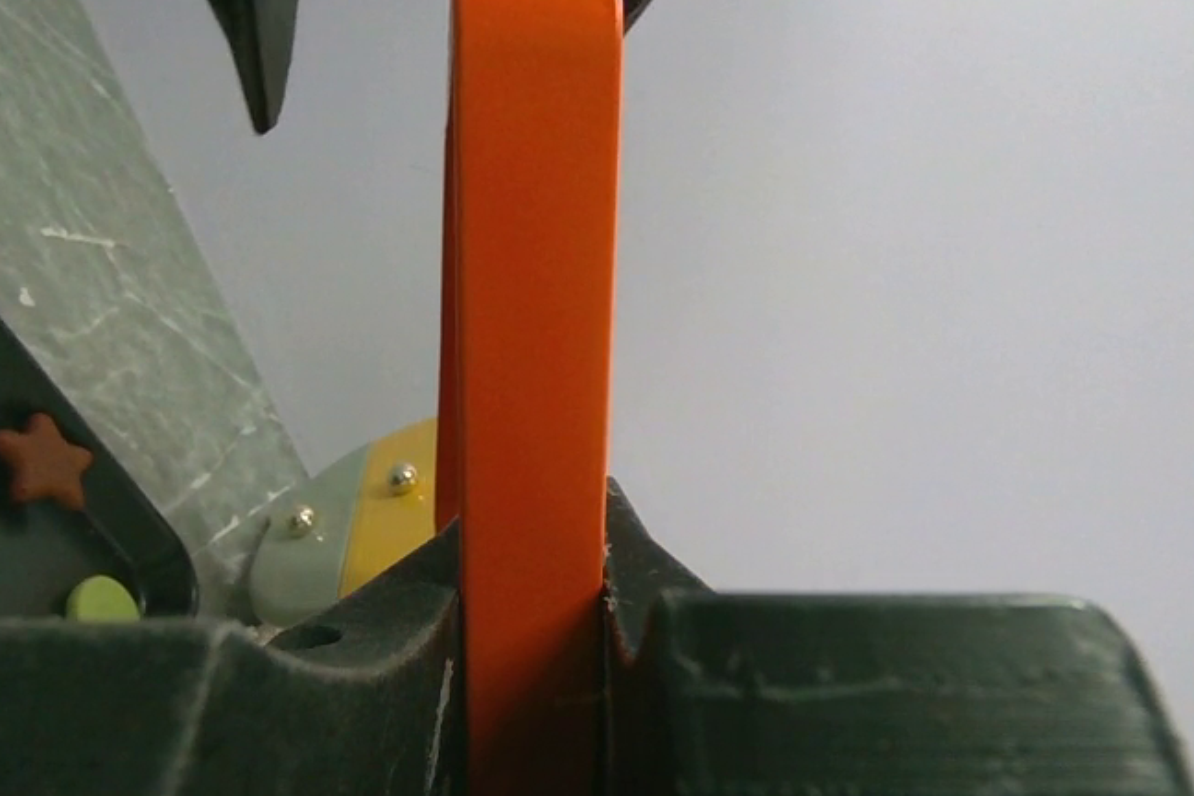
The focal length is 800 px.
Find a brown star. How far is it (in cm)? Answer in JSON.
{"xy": [48, 461], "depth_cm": 39.3}
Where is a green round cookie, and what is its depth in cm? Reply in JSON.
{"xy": [98, 599], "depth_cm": 40.2}
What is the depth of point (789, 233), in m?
0.740
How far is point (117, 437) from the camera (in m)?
0.487
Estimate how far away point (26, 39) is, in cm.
58.0
